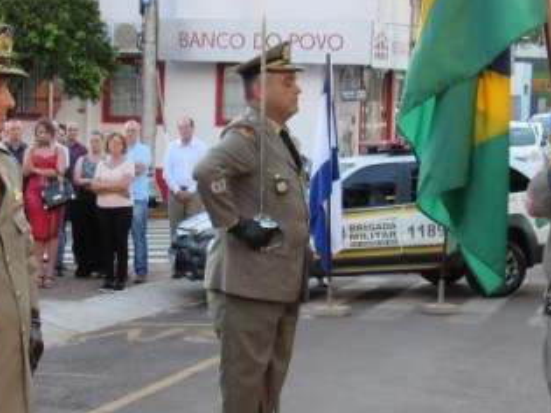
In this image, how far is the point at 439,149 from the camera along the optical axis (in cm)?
579

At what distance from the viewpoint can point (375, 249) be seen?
16.2 meters

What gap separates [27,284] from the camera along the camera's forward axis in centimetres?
467

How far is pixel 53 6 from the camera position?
105 feet

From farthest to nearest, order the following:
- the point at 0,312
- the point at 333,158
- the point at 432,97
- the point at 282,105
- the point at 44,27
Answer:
the point at 44,27
the point at 333,158
the point at 282,105
the point at 432,97
the point at 0,312

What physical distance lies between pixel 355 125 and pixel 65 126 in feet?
60.5

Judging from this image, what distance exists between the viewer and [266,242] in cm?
654

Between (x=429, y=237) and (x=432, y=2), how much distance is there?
10.6 meters

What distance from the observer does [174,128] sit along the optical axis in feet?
117

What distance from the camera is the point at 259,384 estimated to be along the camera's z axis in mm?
6634

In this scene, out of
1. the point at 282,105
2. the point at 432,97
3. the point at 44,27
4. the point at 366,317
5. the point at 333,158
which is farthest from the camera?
the point at 44,27

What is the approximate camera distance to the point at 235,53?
111 feet

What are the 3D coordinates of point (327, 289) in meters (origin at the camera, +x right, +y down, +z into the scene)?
(0.62, 0.98, 15.66)

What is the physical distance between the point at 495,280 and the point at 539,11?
118cm

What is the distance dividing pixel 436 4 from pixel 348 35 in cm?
2886

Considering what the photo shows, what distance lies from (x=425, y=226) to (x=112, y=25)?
20.6 meters

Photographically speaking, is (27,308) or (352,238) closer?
(27,308)

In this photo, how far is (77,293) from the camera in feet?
52.1

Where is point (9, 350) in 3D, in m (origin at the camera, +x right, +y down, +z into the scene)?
(-0.92, 0.50, 4.50)

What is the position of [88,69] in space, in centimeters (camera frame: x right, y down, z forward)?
(-459, -337, 3217)

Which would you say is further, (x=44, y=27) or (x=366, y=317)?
(x=44, y=27)

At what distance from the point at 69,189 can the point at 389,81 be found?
2488 cm
